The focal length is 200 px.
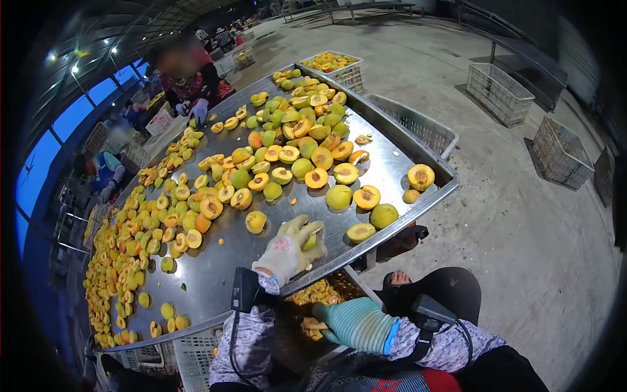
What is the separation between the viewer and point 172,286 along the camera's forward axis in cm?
47.6

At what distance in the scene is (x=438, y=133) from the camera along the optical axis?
0.747 m

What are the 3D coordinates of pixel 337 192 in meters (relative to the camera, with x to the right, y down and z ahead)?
(0.034, -0.024, 0.472)

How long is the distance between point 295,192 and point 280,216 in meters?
0.076

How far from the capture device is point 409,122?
0.862m

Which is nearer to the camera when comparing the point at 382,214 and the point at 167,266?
the point at 382,214

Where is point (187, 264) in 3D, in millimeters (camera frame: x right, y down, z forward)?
(-427, 195, 508)

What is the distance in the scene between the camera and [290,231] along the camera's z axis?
410 mm

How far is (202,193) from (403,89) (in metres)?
1.523

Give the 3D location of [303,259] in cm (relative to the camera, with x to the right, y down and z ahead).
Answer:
(-3.8, 11.0, 37.5)

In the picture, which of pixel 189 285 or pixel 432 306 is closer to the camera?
pixel 432 306

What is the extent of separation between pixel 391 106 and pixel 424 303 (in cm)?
93.6

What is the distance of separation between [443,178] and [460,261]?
49.3cm

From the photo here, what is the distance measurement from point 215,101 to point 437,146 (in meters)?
1.328

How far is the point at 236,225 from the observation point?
20.84 inches

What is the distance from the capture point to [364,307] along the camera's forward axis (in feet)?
0.921

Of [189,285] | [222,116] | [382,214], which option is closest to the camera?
[382,214]

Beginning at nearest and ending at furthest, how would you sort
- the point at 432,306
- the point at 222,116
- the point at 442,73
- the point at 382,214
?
the point at 432,306
the point at 382,214
the point at 222,116
the point at 442,73

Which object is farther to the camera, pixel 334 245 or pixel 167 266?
pixel 167 266

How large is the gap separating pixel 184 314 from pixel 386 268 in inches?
29.64

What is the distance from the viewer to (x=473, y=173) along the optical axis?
0.867m

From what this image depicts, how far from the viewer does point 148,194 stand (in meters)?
0.801

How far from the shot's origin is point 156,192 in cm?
78.5
